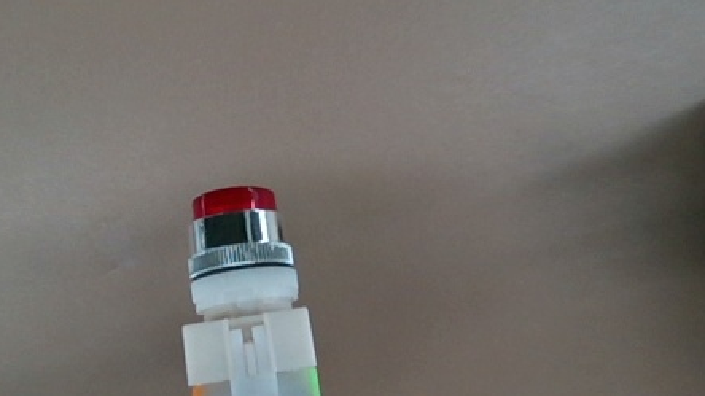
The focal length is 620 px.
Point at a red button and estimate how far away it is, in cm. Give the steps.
Location: (244, 198)
Opposite edges: (193, 205), (274, 195)
Size in pixels = sqrt((274 - 193)**2 + (205 - 195)**2) = 82 px
Physical size ~ 2.4 cm
Distance = focal length * physical size / size in pixels = 620 * 2.4 / 82 = 18.1 cm
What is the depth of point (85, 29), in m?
0.36
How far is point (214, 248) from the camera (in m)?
0.18
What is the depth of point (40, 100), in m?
0.37
